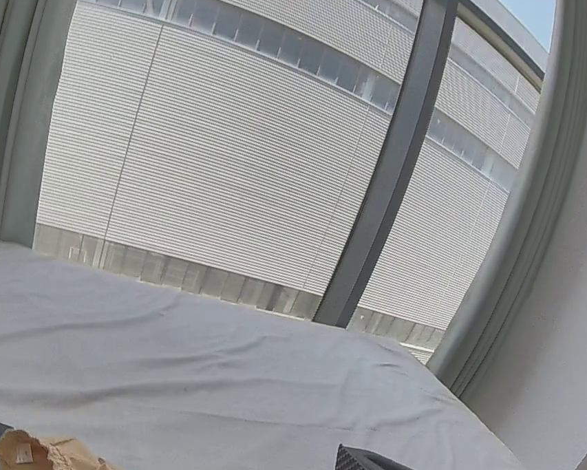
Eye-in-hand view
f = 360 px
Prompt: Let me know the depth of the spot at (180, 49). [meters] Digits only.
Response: 1.220

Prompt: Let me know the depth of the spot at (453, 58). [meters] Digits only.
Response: 1.679

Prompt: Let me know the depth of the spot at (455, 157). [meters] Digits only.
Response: 1.773

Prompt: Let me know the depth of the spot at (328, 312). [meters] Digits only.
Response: 1.712

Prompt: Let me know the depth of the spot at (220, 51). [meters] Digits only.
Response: 1.290

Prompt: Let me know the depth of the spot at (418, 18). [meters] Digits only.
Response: 1.650

